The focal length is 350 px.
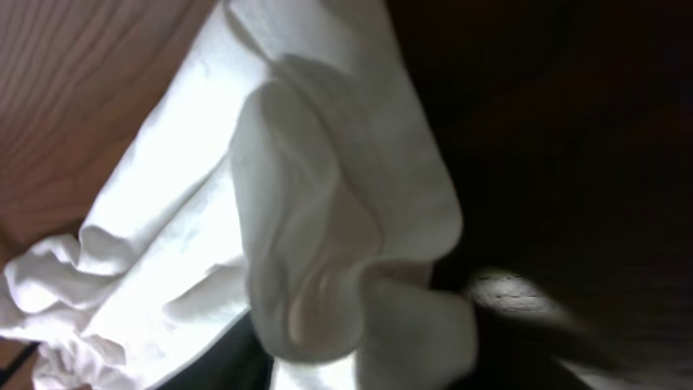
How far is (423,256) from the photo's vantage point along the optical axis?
74 mm

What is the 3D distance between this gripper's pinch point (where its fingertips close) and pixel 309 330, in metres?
0.03

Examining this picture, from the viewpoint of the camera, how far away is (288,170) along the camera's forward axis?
7.3 centimetres

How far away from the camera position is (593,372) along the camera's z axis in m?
0.07

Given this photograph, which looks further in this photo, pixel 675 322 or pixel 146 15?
pixel 146 15

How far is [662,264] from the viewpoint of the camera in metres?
0.06

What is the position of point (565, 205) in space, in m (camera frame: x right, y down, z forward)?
(0.040, 0.002, 0.063)

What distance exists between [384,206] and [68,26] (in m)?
0.14

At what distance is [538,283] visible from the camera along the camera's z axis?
2.83 inches

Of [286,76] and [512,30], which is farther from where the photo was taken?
[286,76]

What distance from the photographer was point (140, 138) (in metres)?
0.13

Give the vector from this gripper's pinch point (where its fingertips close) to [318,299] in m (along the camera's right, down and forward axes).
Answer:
(-0.005, -0.014, -0.025)

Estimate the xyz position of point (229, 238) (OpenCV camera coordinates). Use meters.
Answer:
(-0.040, 0.016, 0.124)

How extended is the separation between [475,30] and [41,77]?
0.630ft

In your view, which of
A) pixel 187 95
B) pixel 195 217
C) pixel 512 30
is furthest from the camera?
pixel 195 217

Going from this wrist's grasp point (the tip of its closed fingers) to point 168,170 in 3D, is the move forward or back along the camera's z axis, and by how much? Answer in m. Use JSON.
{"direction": "forward", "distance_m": 0.034}

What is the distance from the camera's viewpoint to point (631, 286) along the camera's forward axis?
62mm

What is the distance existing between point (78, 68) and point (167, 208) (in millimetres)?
64

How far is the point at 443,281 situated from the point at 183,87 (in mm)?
89

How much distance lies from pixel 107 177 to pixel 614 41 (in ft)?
0.63

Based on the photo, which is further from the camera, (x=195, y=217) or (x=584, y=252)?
(x=195, y=217)

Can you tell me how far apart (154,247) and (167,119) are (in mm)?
73

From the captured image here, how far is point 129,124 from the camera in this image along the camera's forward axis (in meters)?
0.14

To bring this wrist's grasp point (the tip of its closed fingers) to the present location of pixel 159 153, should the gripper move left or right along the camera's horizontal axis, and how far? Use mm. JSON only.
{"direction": "left", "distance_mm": 65}

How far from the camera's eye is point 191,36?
9.6cm

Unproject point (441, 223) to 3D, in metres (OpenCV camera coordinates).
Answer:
(0.020, 0.006, 0.073)

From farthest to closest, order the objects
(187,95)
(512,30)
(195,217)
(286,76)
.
(195,217), (187,95), (286,76), (512,30)
